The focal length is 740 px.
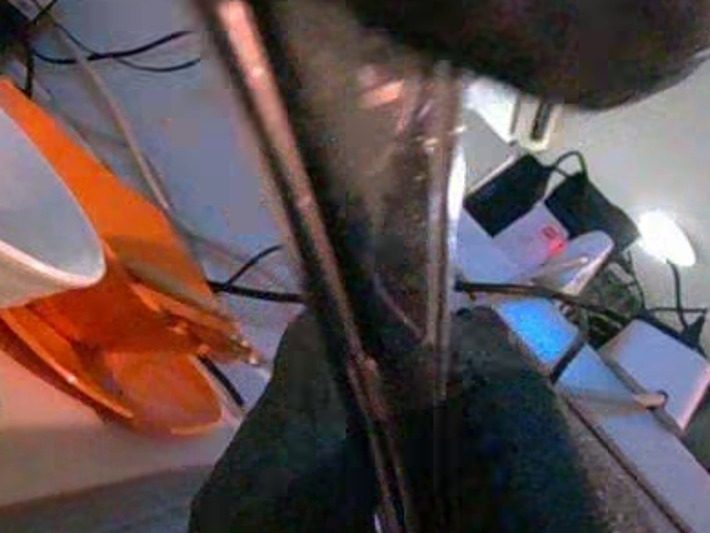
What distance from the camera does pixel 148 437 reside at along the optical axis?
1.229 feet

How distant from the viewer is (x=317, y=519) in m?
0.060

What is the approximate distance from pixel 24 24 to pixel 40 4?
0.022 meters

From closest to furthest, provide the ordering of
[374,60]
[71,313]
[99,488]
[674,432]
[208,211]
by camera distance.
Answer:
[374,60]
[99,488]
[71,313]
[674,432]
[208,211]

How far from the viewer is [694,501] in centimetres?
50.1

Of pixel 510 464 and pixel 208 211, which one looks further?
pixel 208 211

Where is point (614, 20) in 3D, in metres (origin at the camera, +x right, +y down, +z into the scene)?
(0.017, -0.016, 0.049)

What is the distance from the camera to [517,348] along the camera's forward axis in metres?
0.078

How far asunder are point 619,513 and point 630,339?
0.485 meters

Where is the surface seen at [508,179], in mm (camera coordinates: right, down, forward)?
(132, -75, 632)

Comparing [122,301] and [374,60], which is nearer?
[374,60]

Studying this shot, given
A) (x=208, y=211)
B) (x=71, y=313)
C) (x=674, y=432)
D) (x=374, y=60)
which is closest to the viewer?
(x=374, y=60)

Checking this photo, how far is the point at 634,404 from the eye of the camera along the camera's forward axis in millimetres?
498

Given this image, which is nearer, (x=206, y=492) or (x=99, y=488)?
(x=206, y=492)

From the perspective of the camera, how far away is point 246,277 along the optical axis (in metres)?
0.568

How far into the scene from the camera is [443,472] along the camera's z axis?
70 millimetres

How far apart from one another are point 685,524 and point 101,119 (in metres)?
0.552

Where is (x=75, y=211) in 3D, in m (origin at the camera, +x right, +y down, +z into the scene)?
(-0.108, -0.021, 0.281)

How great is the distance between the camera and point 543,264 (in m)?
0.578

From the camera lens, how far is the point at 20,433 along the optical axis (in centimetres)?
26.8

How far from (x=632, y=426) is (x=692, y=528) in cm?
7.9

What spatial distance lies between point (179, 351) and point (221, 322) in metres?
0.028

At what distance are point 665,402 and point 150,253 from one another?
1.168ft
